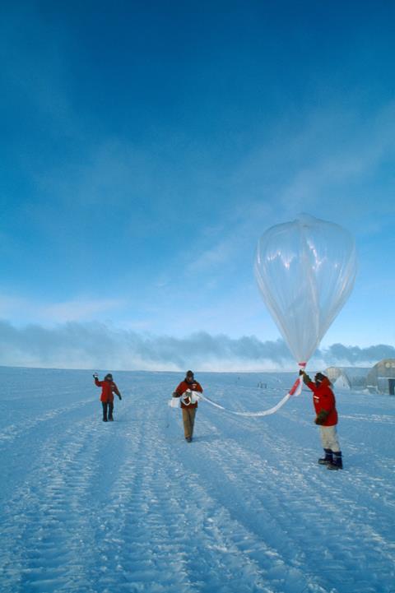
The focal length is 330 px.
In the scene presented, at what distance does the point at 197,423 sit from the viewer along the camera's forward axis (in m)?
11.3

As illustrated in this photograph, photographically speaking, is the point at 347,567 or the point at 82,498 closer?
the point at 347,567

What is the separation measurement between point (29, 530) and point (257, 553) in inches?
97.0

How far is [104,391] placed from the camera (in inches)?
448

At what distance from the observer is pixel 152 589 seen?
273cm

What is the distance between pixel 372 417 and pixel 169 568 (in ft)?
43.5

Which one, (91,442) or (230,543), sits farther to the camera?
(91,442)

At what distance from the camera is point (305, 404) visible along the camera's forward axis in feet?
61.2

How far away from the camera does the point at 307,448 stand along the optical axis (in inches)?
297

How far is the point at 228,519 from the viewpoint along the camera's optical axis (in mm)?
3922

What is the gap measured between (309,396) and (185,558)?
22.6 m

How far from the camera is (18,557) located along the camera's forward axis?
3.12 m

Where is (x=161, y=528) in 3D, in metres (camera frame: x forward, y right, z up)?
(3.71, -0.40, -2.60)

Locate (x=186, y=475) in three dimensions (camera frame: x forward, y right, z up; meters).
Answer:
(5.54, -0.19, -3.01)

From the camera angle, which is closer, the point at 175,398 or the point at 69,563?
the point at 69,563

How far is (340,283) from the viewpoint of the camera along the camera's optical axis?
23.0 feet

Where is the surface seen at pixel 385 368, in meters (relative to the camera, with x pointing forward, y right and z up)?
(31.77, 18.09, -6.89)

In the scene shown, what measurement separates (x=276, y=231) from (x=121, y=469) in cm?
585

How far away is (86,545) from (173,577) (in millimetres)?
1025

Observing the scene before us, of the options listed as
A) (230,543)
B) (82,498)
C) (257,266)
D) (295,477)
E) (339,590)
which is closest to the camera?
(339,590)

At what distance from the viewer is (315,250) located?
6965 mm

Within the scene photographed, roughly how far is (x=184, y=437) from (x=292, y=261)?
5215 mm

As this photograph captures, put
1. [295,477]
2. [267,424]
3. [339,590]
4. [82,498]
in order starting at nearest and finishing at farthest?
[339,590], [82,498], [295,477], [267,424]
